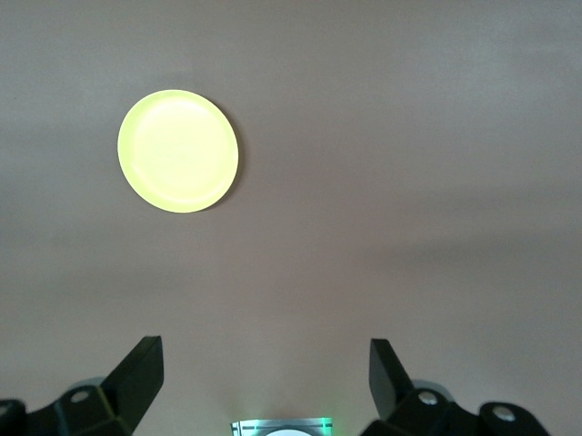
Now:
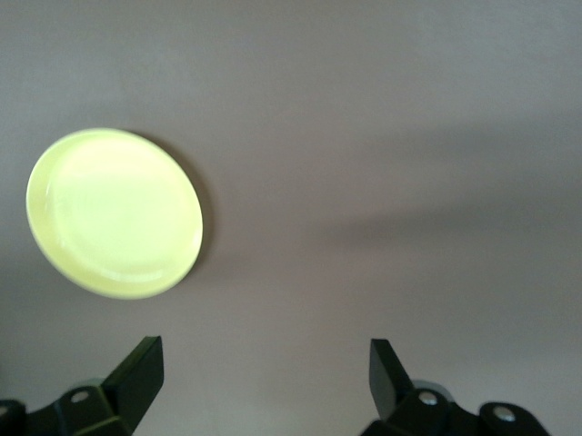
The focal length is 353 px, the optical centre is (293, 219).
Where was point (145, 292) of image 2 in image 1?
[190, 212]
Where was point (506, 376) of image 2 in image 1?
[452, 303]
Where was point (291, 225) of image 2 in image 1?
[299, 170]
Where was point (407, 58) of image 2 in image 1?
[384, 59]
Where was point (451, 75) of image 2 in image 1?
[413, 73]
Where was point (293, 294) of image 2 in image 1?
[296, 224]
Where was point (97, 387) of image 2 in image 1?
on the gripper
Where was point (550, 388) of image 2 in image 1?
[485, 315]
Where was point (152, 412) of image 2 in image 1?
[179, 317]
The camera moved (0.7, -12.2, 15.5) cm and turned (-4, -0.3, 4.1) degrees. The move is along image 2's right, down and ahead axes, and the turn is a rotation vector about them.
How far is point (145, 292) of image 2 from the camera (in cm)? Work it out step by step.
In image 1: (190, 212)
Lens distortion: small
With the camera's turn undone = (190, 212) rotated by (4, 0.3, -4.1) degrees = (191, 195)
Disparity in y = 195 - 292 = -97 px
Pixels from centre = 195 - 219 = -24 px
Depth = (focal length * move down - pixels from centre * move ahead) / disparity = (353 * (-12.2) - (-24) * 15.5) / (-97) = (-4306.6 - (-372)) / (-97) = -3934.6 / (-97) = 40.6 cm
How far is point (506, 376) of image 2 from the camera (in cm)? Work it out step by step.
In image 1: (452, 303)
Lens distortion: small
With the camera's turn undone = (452, 303) rotated by (4, 0.3, -4.1) degrees = (457, 266)
Disparity in y = 266 - 376 = -110 px
Pixels from centre = 266 - 219 = 47 px
Depth = (focal length * move down - pixels from centre * move ahead) / disparity = (353 * (-12.2) - 47 * 15.5) / (-110) = (-4306.6 - 728.5) / (-110) = -5035.1 / (-110) = 45.8 cm
